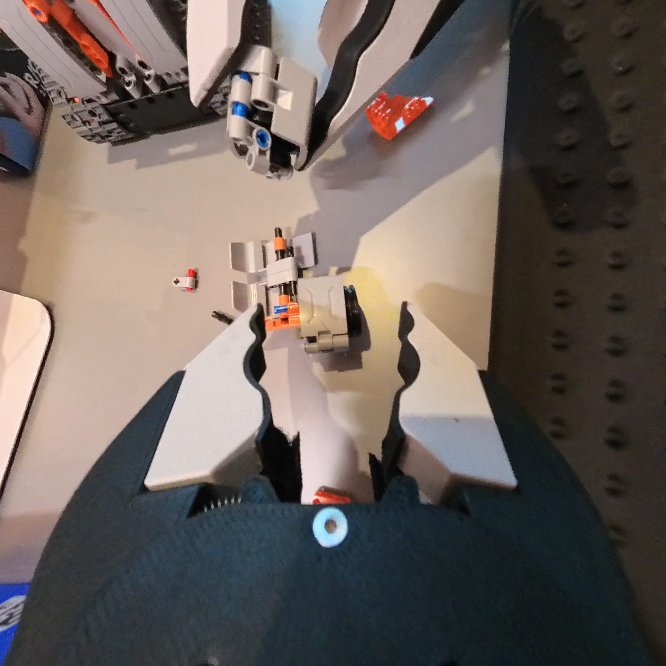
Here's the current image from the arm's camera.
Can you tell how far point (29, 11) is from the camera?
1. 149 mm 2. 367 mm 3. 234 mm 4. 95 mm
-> 1. 149 mm
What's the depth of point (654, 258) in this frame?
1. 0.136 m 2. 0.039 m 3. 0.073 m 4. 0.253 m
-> 1. 0.136 m
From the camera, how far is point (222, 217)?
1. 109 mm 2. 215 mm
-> 2. 215 mm
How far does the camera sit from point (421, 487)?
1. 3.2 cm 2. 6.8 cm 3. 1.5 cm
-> 2. 6.8 cm
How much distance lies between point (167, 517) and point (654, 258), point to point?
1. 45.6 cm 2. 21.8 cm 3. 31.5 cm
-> 2. 21.8 cm
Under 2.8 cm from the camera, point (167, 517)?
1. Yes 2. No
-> 2. No
